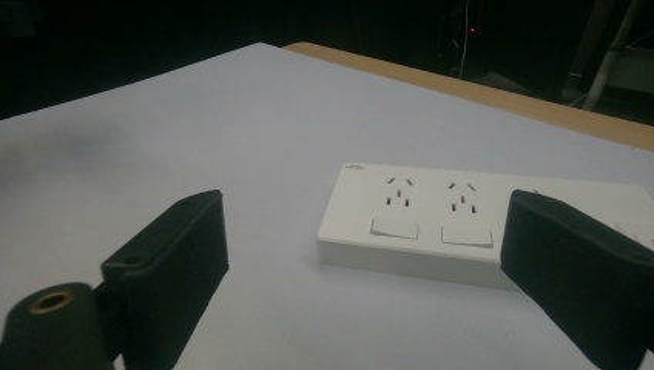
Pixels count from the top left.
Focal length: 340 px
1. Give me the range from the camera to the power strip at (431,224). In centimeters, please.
21.5 centimeters
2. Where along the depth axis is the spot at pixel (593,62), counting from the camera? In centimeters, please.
161.1 centimeters
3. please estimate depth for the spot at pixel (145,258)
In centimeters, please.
6.2 centimeters
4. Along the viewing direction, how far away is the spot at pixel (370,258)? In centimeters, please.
21.2 centimeters
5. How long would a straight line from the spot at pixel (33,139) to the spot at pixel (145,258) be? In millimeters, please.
456 millimeters
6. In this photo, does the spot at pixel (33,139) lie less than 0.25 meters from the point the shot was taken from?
no
